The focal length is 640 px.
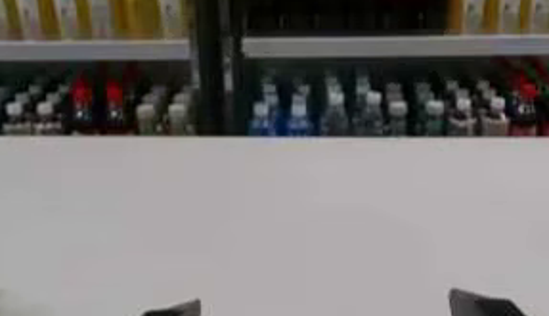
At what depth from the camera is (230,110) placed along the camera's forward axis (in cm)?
131.3

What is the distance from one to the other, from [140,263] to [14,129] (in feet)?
3.547

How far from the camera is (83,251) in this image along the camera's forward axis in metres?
0.473

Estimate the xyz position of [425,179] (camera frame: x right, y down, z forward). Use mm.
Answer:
(136, 19, 563)

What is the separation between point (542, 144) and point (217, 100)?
0.778 m

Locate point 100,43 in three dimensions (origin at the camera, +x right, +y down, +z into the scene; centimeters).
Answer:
(-35.3, -23.3, 132.2)

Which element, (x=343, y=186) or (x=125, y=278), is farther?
(x=343, y=186)

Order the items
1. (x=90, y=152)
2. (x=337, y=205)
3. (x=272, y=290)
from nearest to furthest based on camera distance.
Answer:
(x=272, y=290), (x=337, y=205), (x=90, y=152)

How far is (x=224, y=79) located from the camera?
1.286 m

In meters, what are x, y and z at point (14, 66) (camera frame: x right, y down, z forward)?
(-0.646, -0.227, 1.626)

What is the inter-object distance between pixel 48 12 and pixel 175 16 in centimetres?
26.4

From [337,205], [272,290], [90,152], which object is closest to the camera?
[272,290]

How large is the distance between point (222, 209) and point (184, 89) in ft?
3.359

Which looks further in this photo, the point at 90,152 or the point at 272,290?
the point at 90,152

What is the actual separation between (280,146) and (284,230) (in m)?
0.159

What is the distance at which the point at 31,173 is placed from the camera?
23.32 inches

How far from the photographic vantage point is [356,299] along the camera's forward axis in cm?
41.0

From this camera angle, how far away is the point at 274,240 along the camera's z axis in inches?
18.87

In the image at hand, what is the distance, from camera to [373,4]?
1313 mm

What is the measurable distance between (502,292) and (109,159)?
37.9 cm

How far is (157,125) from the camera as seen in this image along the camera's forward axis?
1425 mm

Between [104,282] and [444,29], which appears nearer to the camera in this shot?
[104,282]

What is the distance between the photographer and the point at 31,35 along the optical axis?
4.451 feet
